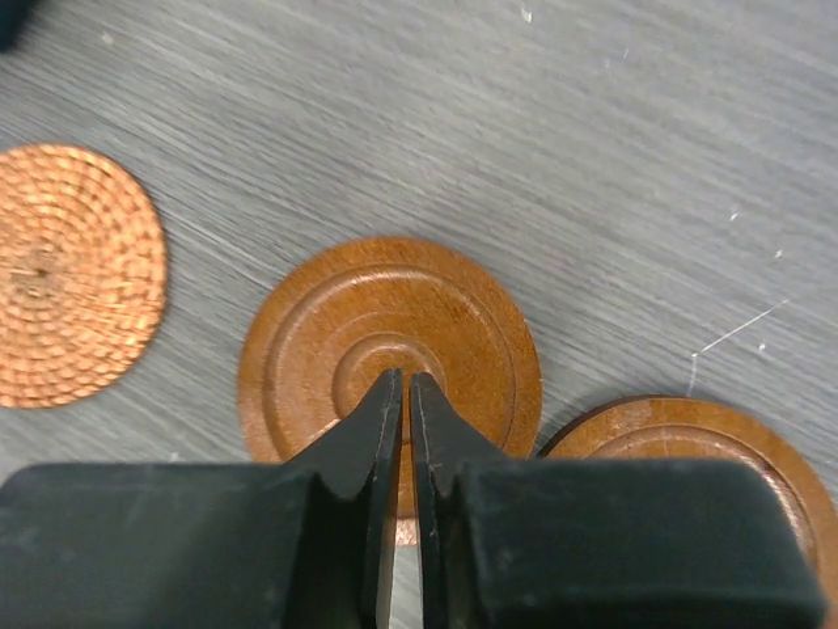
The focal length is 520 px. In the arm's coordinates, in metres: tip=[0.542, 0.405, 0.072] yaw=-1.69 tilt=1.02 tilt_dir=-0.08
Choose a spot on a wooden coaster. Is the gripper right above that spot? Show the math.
Wooden coaster: pixel (452, 329)
Spot straight below the gripper: (413, 384)
Error right in the picture ~ 0.014 m
Error up in the picture ~ 0.019 m
Picture right, in the arm's axes = (cos(yaw), sin(yaw)) = (cos(-1.69), sin(-1.69)) = (-0.119, -0.993)
Picture up, in the arm's axes = (-sin(yaw), cos(yaw)) = (0.993, -0.119)
Move = error right * picture right + error up * picture up = 0.014 * (-0.119, -0.993) + 0.019 * (0.993, -0.119) = (0.017, -0.016) m
Target = tip + move = (0.542, 0.405) + (0.017, -0.016) = (0.559, 0.389) m
Length of the move = sqrt(0.017**2 + (-0.016)**2) = 0.023 m
Lined up (within 0.02 m)? 0.023 >= 0.02, so no
